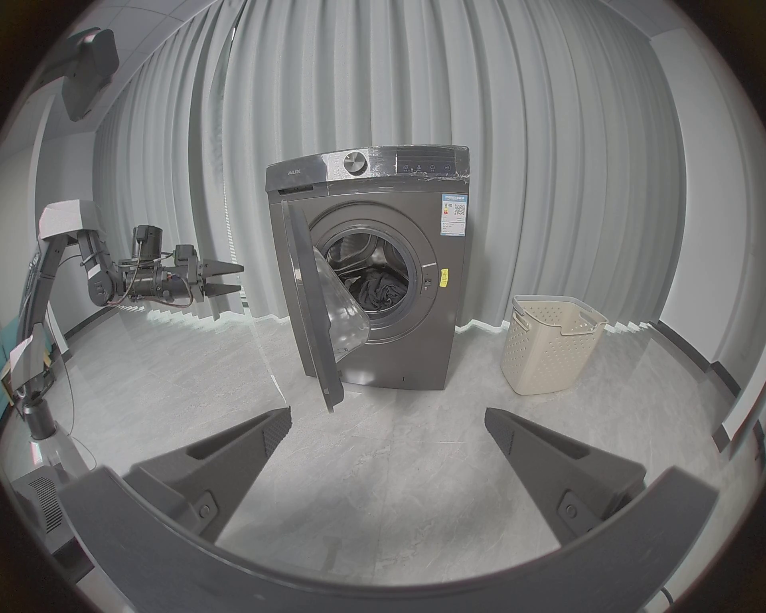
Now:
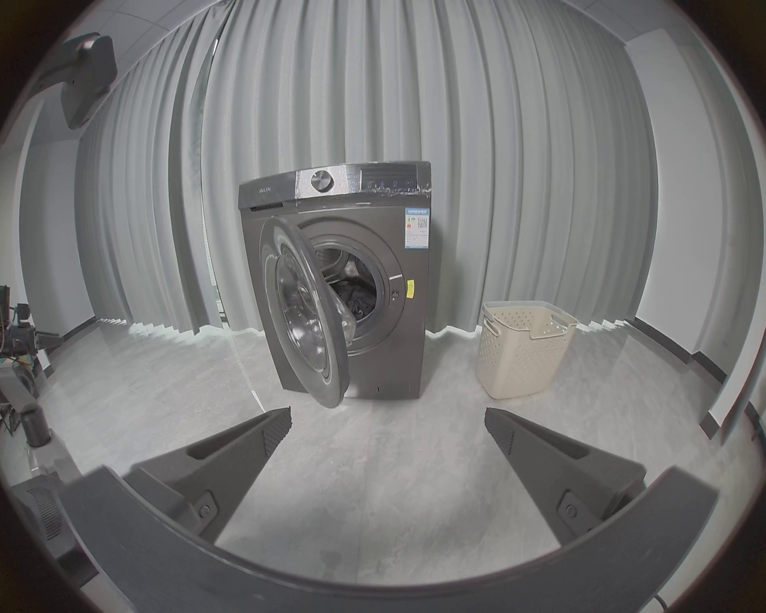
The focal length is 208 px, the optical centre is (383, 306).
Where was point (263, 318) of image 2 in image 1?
[289, 303]
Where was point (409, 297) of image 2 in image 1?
[442, 286]
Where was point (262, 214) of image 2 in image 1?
[291, 197]
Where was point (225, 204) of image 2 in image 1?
[248, 189]
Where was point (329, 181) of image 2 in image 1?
[363, 163]
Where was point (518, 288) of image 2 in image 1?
[548, 283]
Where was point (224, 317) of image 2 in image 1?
[245, 303]
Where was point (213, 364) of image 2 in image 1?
[235, 349]
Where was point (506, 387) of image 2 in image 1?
[531, 383]
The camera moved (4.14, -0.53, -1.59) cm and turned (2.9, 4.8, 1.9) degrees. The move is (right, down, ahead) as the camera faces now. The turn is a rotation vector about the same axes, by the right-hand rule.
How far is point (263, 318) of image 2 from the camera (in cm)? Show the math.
Match in image 1: (289, 303)
Lens distortion: too large to triangulate
Depth ≈ 69.8 cm
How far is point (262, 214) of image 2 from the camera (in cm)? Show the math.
Match in image 1: (291, 197)
Lens distortion: too large to triangulate
Depth ≈ 55.3 cm
